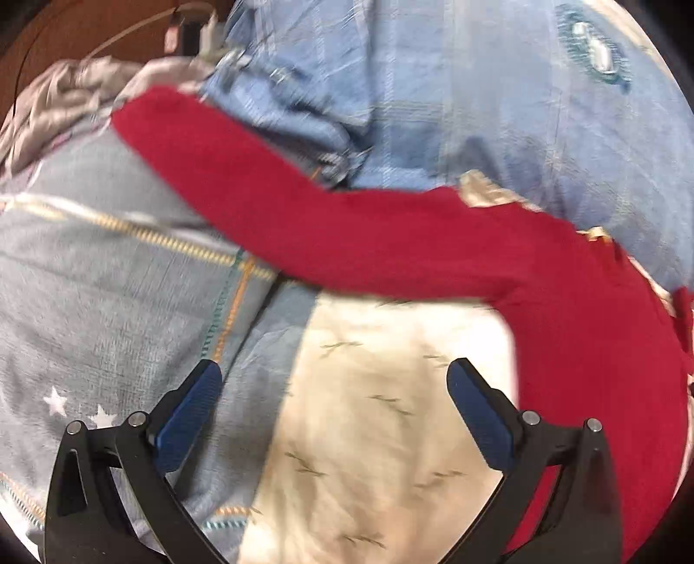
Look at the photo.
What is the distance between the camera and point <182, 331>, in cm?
14 centimetres
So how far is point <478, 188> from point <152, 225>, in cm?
33 centimetres
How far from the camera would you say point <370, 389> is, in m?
0.15 metres
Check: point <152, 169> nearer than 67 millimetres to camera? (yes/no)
No
